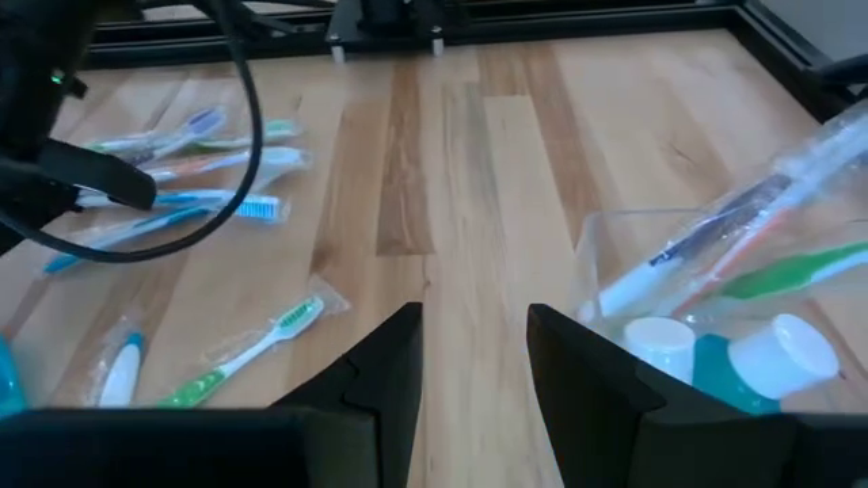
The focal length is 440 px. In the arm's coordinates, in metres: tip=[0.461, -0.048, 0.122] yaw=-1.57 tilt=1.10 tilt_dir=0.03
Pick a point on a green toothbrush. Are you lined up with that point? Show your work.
Green toothbrush: pixel (194, 392)
Going straight down, the gripper lands at: (473, 472)
Gap right in the image ≈ -0.148 m
Gap up in the image ≈ 0.039 m
Image right, in the arm's axes = (cos(yaw), sin(yaw)) = (cos(-1.57), sin(-1.57)) = (0.001, -1.000)
Image up, in the arm's axes = (-sin(yaw), cos(yaw)) = (1.000, 0.001)
Move = gap right × image right + gap up × image up = -0.148 × (0.001, -1.000) + 0.039 × (1.000, 0.001) = (0.039, 0.148) m
Target = tip + move = (0.461, -0.048) + (0.039, 0.148) = (0.500, 0.100) m
Distance to move = √(0.039² + 0.148²) = 0.153 m
Lined up (within 0.02 m)? 0.153 ≥ 0.02, so no
